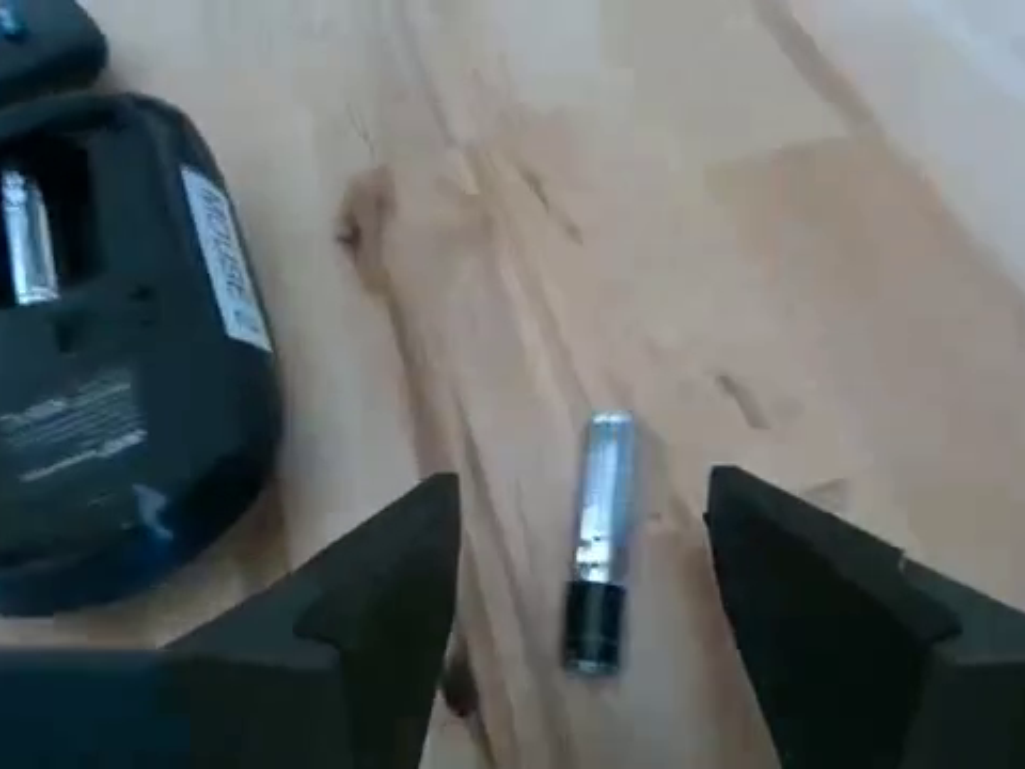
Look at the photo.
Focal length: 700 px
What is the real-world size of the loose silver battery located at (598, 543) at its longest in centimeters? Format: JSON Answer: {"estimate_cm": 4.7}
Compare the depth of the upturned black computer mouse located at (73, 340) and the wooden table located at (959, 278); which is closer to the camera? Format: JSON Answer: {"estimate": "upturned black computer mouse"}
